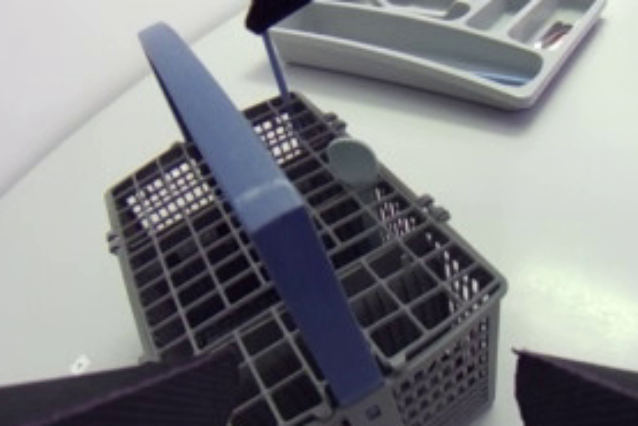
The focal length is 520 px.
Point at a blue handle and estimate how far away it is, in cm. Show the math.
Position in the image: (266, 199)
Edge pixels: (239, 222), (295, 190)
Apparent span = √((295 - 239)² + (222 - 190)²) = 64 px
True span ≈ 1.7 cm
Depth = focal length × true span / apparent span = 520 × 1.7 / 64 = 13.8 cm
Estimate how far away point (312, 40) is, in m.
0.556
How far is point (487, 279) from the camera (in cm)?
21.3
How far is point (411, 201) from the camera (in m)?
0.250
